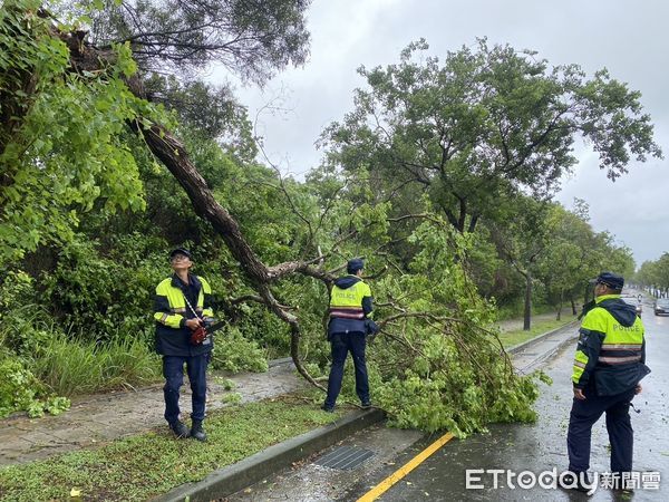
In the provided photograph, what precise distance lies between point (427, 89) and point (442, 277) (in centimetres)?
1005

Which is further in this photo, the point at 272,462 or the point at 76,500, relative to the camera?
the point at 272,462

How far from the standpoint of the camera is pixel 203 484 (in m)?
3.89

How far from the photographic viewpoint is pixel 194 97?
1088cm

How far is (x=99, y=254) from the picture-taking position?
8836 millimetres

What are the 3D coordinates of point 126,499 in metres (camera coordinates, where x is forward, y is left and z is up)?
(3.60, 1.43, -1.70)

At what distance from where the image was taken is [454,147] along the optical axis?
16203 mm

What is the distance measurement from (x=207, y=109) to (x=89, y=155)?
26.8 feet

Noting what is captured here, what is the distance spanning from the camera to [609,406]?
4.49 meters

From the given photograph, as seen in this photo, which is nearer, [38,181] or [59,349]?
[38,181]

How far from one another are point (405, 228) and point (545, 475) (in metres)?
13.5

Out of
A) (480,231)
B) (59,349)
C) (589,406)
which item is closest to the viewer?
(589,406)

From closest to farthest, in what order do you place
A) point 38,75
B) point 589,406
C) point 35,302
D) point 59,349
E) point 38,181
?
point 38,75 < point 38,181 < point 589,406 < point 59,349 < point 35,302

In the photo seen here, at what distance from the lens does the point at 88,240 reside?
8703 millimetres

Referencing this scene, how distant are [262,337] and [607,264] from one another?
34.8 m

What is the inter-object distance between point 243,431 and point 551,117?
551 inches

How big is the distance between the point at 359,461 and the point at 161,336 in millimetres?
2224

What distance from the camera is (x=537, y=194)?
59.9 ft

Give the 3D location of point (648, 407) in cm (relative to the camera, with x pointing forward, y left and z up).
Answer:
(791, -473, -236)

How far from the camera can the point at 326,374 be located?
26.0ft

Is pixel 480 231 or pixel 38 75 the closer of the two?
pixel 38 75

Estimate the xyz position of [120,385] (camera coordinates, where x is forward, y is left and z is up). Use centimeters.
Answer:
(682, 277, -175)

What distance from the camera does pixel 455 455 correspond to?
5.38m
